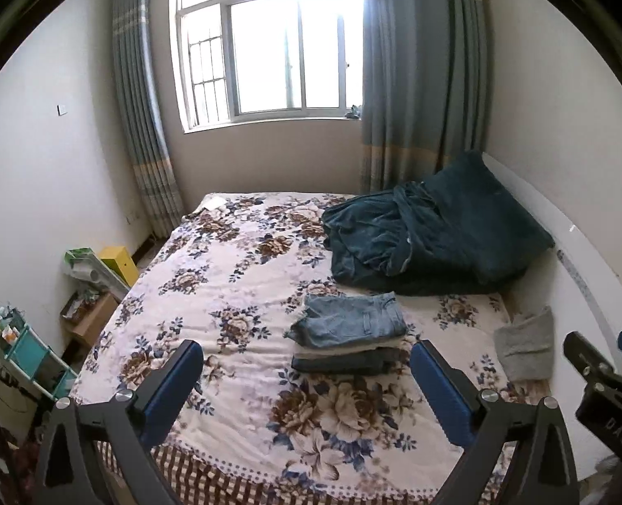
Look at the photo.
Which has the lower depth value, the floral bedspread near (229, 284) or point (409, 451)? point (409, 451)
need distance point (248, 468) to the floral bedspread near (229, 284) ~0.782 meters
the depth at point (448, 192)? ~1.196 meters
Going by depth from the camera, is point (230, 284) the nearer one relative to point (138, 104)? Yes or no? yes
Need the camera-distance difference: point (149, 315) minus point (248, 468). ~0.451 meters
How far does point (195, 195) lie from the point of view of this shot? ~2.195 meters
